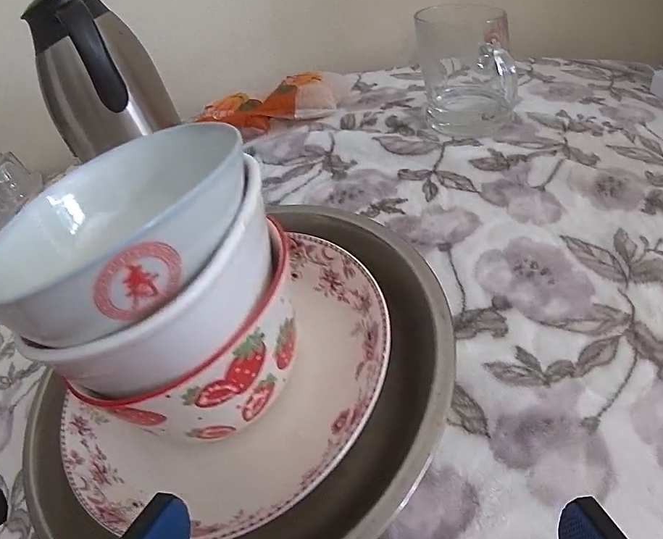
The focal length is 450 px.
### Checking: how far is the surface at (x=99, y=286) from the steel plate at (x=421, y=320)?
0.128m

### Estimate the camera's range to the steel plate at (x=421, y=320).
0.186m

### How far do you reckon the surface at (x=74, y=260) is from the surface at (x=334, y=295)?
0.132m

### What's farther from the viewpoint: the surface at (x=388, y=215) or the surface at (x=334, y=295)?
The surface at (x=388, y=215)

### camera to the surface at (x=391, y=414) distance pls
0.157m

### Does the gap between the lens and the surface at (x=74, y=260) exceed 0.08m? Write 1 for yes and 0 for no.
1

